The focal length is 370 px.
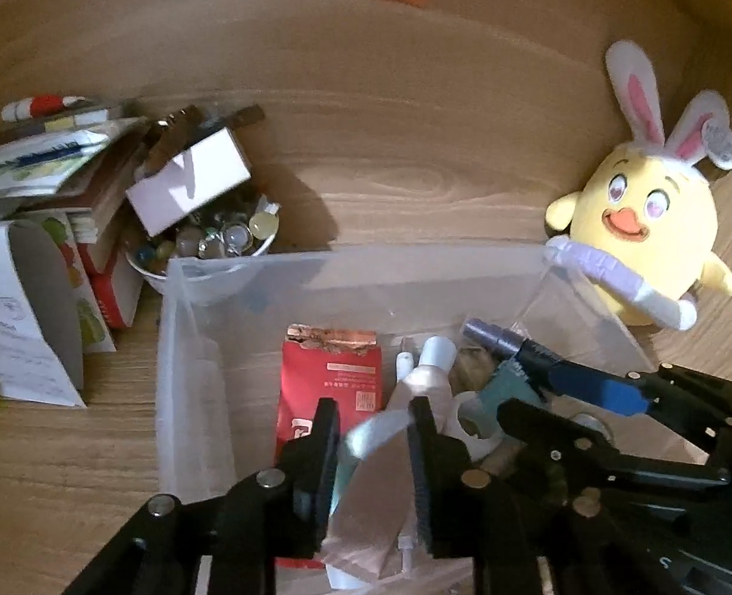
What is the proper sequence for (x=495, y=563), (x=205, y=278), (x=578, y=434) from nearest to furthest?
(x=495, y=563), (x=578, y=434), (x=205, y=278)

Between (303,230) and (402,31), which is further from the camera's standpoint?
(303,230)

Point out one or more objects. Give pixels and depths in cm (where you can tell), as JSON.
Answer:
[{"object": "white tube", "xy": [377, 438], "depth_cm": 16.8}, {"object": "yellow bunny-eared plush", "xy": [651, 230], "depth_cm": 23.6}, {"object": "clear plastic bin", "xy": [187, 361]}]

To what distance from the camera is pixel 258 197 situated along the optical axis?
239 millimetres

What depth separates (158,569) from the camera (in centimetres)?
4.3

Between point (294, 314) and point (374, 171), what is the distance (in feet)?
0.487

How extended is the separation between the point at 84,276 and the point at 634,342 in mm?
333

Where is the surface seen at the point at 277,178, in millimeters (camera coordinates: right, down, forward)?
(-70, -94, 274)

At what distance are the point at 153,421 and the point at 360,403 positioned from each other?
0.402 ft

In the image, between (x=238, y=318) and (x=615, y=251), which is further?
(x=615, y=251)

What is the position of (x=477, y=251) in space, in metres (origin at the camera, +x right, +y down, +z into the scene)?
(0.068, -0.029, 0.217)

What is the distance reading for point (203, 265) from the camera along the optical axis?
16.7cm

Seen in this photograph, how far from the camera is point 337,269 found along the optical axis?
0.194 meters

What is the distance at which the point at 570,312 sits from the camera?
236 mm

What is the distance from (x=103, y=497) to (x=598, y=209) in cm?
43.1

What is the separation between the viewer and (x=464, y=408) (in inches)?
7.43

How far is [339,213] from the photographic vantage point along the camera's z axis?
312 millimetres

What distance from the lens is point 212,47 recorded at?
18.9 cm
